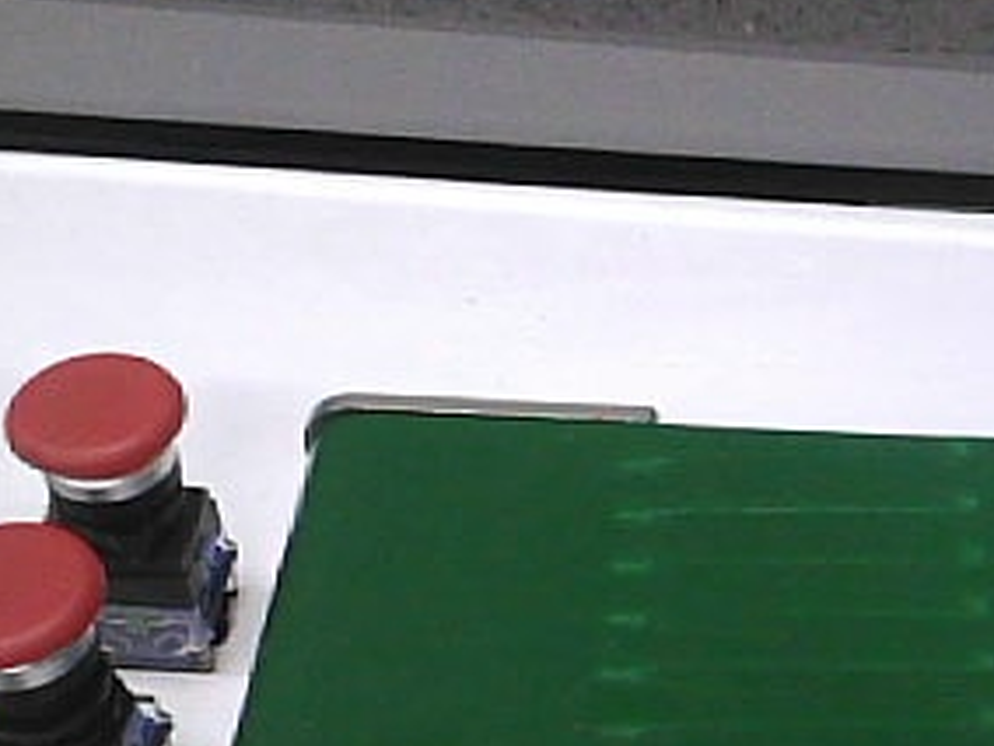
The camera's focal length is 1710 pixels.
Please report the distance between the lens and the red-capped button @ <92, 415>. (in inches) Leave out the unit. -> 14.7
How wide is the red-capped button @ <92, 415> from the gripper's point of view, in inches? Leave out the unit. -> 1.4
